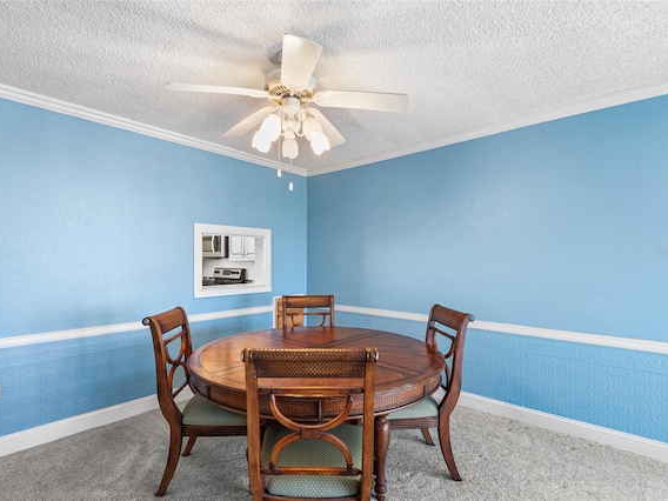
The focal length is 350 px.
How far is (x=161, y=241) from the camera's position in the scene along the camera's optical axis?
10.0ft

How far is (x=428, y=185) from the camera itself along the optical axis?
11.2 ft

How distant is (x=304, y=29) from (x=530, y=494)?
8.83ft

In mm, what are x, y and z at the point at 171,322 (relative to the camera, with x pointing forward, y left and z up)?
(2027, 953, -422)

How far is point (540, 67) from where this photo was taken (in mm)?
2124

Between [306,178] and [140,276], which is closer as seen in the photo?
[140,276]

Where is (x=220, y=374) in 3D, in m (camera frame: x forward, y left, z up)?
(1.56, 0.51, -0.56)

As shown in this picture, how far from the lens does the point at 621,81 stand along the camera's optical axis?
229cm

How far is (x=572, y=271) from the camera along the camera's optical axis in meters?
2.65

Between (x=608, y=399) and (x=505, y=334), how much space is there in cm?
74

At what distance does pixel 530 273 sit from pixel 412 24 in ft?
6.78

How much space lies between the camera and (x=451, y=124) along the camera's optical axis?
298 centimetres

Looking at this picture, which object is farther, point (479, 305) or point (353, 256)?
point (353, 256)

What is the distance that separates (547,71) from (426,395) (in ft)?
6.60

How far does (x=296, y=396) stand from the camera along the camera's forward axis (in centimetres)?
126

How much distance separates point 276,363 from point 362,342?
1.11 meters

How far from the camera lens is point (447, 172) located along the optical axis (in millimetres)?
3282

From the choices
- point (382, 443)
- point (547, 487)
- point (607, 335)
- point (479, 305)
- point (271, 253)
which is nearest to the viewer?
point (382, 443)

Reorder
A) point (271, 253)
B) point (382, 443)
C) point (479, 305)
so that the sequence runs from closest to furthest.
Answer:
1. point (382, 443)
2. point (479, 305)
3. point (271, 253)

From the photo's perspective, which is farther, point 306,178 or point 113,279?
point 306,178

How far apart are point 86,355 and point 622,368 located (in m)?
3.80

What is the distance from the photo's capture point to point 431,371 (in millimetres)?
1674

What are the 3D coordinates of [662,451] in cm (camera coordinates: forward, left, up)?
(228, -205, -125)
